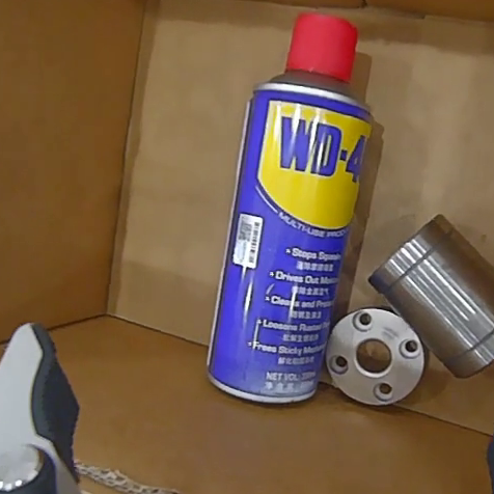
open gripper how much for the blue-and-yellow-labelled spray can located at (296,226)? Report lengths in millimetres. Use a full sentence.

The breadth of the blue-and-yellow-labelled spray can located at (296,226) is about 62 millimetres.

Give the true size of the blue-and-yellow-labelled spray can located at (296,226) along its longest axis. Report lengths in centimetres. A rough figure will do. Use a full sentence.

The estimate for the length of the blue-and-yellow-labelled spray can located at (296,226) is 20 centimetres.

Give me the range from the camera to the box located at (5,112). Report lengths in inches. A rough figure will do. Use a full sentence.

The z-distance from the camera to the box located at (5,112) is 9 inches.

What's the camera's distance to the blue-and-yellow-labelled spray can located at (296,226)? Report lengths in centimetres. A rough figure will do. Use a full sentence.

The camera is separated from the blue-and-yellow-labelled spray can located at (296,226) by 24 centimetres.

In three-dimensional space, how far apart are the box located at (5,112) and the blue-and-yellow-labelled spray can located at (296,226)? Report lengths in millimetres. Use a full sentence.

Going straight from the box located at (5,112) to the blue-and-yellow-labelled spray can located at (296,226) covers 153 millimetres.

